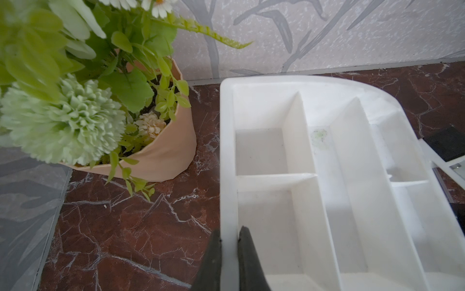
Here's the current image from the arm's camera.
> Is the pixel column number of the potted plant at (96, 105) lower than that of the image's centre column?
Yes
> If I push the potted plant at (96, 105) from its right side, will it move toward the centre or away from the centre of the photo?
Away from the centre
